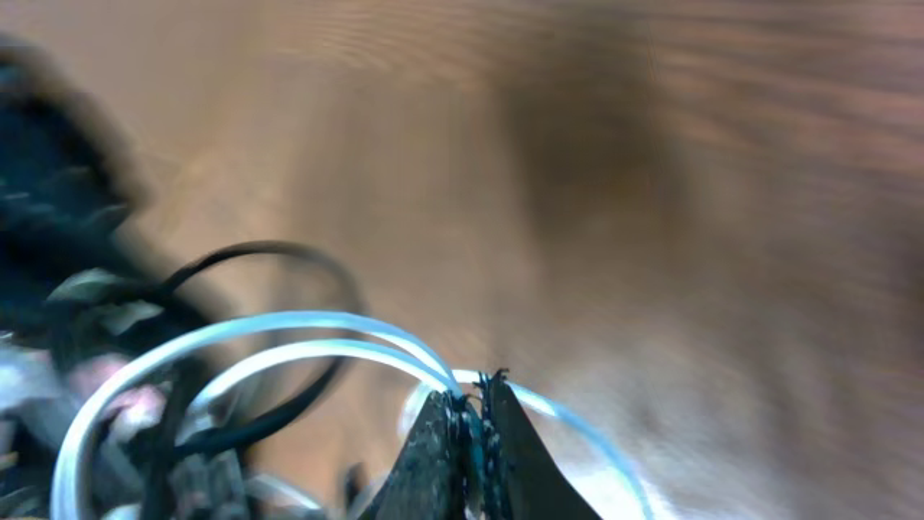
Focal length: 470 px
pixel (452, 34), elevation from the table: 0.000 metres
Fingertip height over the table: 0.137 metres
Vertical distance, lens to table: 0.211 metres
